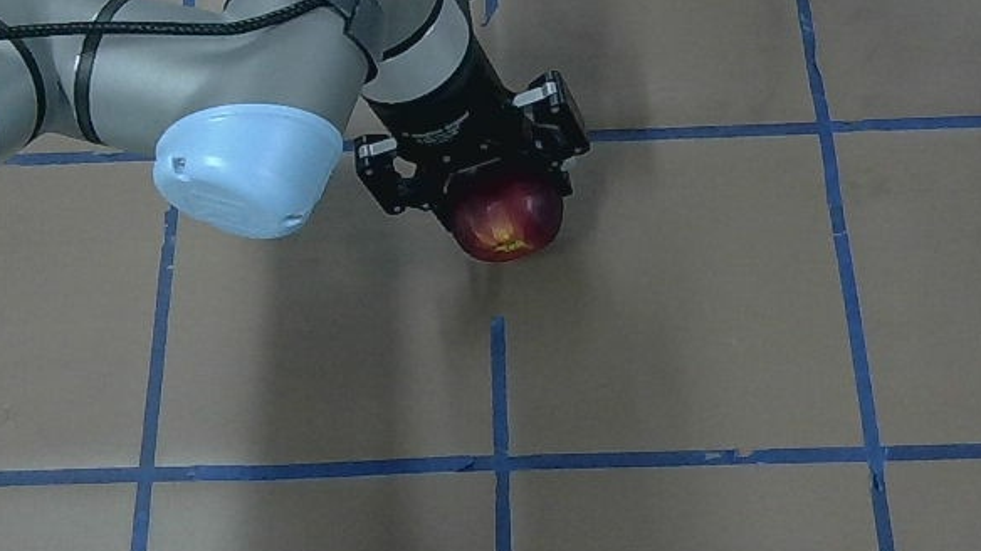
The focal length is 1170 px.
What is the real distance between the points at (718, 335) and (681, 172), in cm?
12.6
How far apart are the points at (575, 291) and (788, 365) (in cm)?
15.3
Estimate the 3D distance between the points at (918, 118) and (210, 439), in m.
0.561
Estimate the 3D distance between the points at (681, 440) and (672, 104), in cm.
25.4
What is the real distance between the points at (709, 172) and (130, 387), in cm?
44.4
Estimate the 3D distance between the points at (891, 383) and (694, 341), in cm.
13.4
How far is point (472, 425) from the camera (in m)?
0.796
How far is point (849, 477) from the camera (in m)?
0.769
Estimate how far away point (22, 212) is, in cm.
87.8
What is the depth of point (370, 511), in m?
0.774
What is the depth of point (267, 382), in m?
0.818
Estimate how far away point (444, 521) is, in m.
0.772
